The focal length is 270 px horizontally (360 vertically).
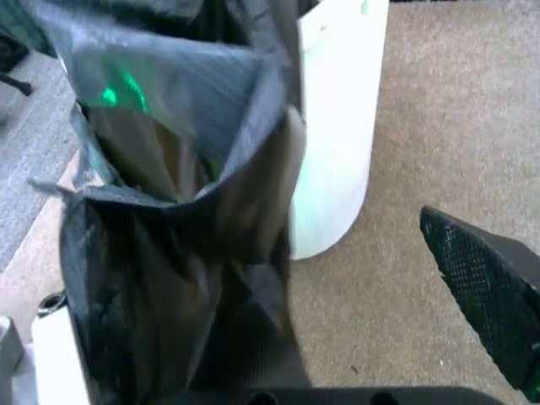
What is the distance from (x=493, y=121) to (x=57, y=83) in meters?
1.055

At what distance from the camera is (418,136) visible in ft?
1.289

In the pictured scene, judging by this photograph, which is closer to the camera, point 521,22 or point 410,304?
point 410,304

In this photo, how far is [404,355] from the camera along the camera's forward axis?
299 mm

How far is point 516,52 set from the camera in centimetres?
39.9

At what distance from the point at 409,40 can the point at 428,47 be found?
0.033 m

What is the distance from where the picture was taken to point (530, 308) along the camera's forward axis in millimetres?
68

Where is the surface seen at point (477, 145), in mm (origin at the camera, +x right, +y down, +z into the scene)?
(282, -60, 363)

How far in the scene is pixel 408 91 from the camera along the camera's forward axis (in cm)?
42.9

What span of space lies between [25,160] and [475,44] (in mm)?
986

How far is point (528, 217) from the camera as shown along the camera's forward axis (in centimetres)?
31.4

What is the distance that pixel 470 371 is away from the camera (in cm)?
27.8

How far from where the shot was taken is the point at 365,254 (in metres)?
0.353

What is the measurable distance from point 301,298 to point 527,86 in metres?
0.381

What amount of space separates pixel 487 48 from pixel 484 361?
1.149 feet

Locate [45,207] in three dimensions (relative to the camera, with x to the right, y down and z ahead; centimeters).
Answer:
(-48.1, 0.3, 59.0)

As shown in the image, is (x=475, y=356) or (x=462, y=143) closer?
(x=475, y=356)

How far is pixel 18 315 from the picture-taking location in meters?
0.485

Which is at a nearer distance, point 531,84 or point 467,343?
point 467,343

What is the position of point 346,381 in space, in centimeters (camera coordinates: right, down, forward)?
(8.9, 14.9, 30.6)

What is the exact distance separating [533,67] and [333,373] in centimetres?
42.3
